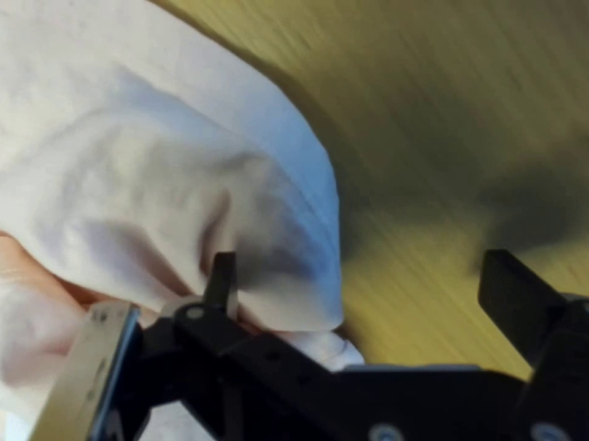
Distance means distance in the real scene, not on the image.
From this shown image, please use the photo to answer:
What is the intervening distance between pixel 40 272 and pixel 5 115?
0.197 ft

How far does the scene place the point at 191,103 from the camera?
148 mm

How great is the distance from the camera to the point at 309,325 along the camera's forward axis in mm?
171

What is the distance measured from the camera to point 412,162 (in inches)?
6.25

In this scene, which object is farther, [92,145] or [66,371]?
[92,145]

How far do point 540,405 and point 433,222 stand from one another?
0.099 metres

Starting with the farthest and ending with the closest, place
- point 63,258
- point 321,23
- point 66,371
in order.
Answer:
point 63,258, point 321,23, point 66,371

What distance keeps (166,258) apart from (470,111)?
4.54 inches

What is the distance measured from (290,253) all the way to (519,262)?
0.074 metres

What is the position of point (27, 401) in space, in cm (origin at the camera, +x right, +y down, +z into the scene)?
(-9.7, 6.6, 16.2)

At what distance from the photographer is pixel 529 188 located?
0.159 m

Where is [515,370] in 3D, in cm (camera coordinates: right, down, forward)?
(9.7, 6.6, 20.0)

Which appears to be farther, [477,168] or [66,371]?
[477,168]

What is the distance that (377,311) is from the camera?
19.3 cm

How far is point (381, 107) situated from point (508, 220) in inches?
2.51

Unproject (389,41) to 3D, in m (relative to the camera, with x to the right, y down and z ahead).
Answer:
(0.029, -0.055, 0.139)

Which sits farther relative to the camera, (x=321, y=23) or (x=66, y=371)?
(x=321, y=23)

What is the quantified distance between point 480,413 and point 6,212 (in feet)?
0.526

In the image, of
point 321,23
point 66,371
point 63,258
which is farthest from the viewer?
point 63,258

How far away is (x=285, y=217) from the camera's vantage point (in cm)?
15.3

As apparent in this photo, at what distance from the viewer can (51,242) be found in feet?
0.520

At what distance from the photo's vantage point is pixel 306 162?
15.2cm

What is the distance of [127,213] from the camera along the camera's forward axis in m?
0.157
